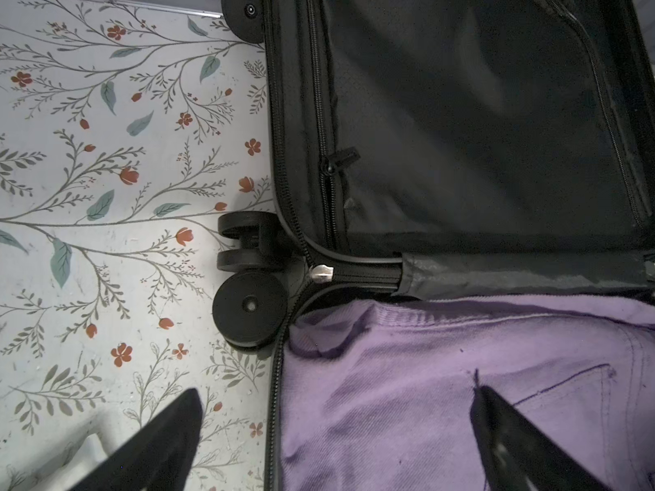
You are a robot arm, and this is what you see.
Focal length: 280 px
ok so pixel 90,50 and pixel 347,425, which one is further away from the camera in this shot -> Pixel 90,50
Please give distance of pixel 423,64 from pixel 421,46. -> Roughly 1.7 cm
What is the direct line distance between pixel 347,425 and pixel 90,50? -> Roughly 39.3 cm
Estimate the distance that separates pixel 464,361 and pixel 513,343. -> Roughly 4.0 cm
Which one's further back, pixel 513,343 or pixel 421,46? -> Pixel 421,46
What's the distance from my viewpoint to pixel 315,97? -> Roughly 20.2 cm
